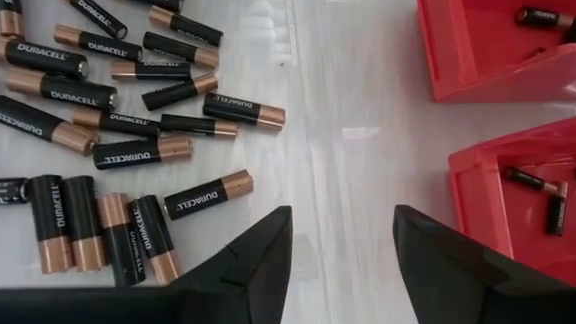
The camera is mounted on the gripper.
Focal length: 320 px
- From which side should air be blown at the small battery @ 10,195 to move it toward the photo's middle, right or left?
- left
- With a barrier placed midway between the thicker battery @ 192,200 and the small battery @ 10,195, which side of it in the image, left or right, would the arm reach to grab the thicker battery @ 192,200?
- right
